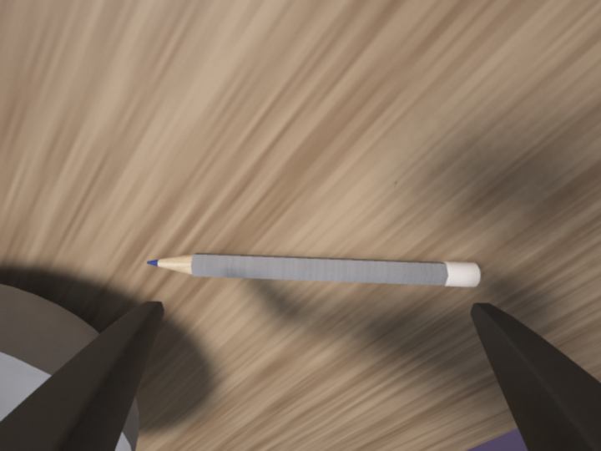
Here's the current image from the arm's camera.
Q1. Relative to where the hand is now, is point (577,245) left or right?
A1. Right

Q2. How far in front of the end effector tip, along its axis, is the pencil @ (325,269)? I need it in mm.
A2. 30 mm

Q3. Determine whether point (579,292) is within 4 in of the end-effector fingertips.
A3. No

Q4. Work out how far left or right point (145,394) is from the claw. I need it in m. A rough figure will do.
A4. Left: 0.10 m

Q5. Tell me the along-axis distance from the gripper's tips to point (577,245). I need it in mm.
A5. 39 mm

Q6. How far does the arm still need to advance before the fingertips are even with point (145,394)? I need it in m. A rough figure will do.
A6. 0.04 m

